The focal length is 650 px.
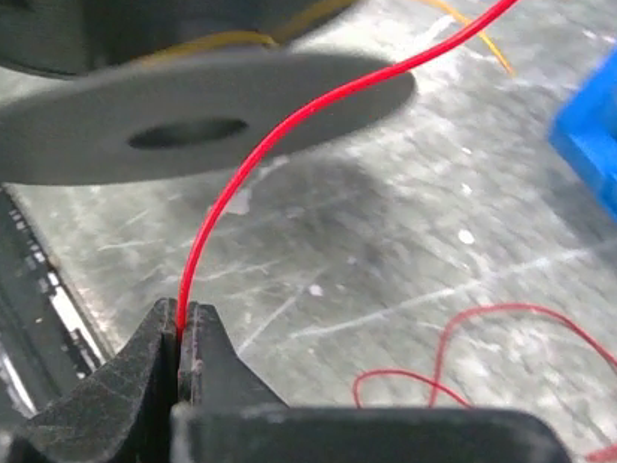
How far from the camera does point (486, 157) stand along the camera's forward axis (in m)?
0.413

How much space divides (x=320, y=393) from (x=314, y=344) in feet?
0.097

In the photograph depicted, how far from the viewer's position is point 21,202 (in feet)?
1.560

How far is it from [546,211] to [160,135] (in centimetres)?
23.6

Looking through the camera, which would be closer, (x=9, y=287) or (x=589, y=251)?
(x=589, y=251)

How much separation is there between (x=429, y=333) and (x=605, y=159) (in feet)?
0.432

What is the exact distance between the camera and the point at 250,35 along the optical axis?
28.0cm

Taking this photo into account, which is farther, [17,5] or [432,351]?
[432,351]

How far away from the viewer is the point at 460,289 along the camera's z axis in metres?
0.396

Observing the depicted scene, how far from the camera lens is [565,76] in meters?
0.415

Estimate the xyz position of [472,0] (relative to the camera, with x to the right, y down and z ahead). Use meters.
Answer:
(0.105, -0.150, 0.440)

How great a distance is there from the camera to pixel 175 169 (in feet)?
1.121

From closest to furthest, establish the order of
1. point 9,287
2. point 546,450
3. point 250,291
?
point 546,450 < point 250,291 < point 9,287

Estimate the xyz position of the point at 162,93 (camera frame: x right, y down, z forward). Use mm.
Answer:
(-50, -47, 214)

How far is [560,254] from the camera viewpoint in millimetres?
390

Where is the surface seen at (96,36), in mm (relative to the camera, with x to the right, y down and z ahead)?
(-92, -85, 271)

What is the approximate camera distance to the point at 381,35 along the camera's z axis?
447 millimetres

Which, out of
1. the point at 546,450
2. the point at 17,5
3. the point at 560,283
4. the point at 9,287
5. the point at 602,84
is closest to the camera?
the point at 546,450

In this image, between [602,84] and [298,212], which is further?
[298,212]

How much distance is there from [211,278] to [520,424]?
0.399 metres

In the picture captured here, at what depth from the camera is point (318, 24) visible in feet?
1.056

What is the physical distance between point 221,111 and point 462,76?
0.229m

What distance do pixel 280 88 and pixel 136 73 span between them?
0.057 meters
